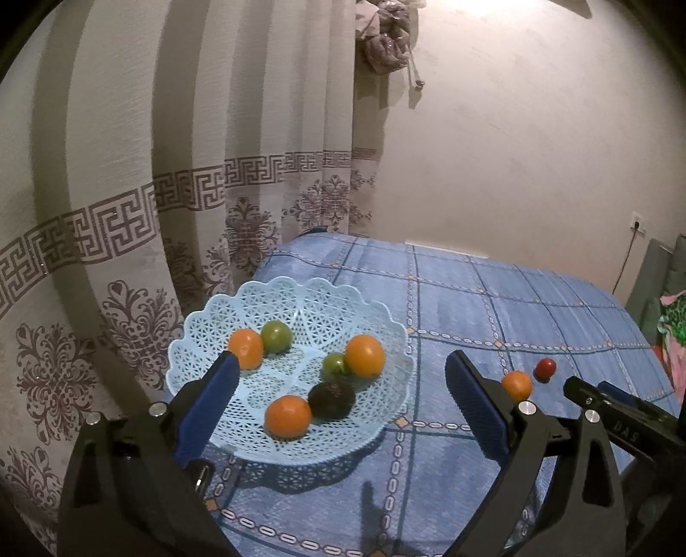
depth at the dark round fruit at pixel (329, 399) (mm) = 197
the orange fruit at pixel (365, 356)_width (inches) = 1.5
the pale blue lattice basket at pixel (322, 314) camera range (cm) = 30.4
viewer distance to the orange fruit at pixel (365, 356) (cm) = 22.7
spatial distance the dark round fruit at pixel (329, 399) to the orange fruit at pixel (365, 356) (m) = 0.051
